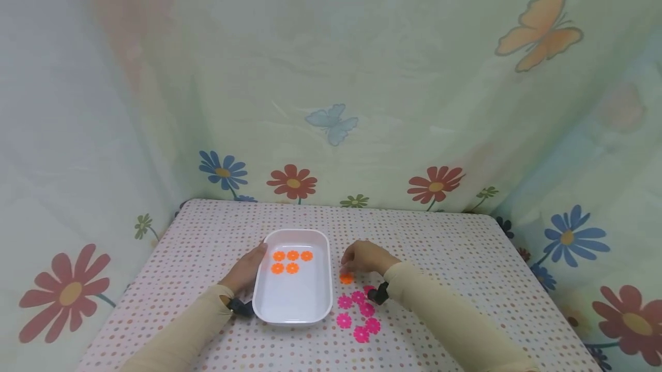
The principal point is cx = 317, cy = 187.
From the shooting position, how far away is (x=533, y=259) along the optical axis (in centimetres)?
69.8

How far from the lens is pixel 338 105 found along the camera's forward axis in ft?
1.821

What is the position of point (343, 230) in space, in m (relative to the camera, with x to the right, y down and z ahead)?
(0.077, 0.145, 0.738)

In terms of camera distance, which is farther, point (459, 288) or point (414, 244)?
point (414, 244)

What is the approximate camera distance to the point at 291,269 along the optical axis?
2.061ft

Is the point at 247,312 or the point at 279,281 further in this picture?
the point at 279,281

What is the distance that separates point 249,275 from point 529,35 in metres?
0.766

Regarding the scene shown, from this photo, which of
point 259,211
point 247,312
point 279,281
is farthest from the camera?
point 259,211

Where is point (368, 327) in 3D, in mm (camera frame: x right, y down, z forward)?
(109, 334, 524)

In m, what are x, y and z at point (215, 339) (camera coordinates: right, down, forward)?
(-0.207, 0.342, 0.497)

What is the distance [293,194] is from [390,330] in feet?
1.544

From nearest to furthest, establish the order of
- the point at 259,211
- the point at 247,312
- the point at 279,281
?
the point at 247,312 → the point at 279,281 → the point at 259,211

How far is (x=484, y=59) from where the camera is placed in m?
0.496

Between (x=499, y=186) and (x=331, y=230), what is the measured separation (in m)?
0.542

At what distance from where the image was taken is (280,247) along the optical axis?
0.668 m

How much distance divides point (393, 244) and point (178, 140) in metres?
0.671

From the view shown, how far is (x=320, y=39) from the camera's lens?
467mm

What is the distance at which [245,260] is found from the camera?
1.853 feet

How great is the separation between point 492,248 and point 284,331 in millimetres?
618

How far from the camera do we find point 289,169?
2.323ft

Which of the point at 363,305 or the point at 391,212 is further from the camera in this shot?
the point at 391,212

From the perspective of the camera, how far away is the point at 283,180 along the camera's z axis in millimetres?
737

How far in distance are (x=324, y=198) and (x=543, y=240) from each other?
2.070 ft
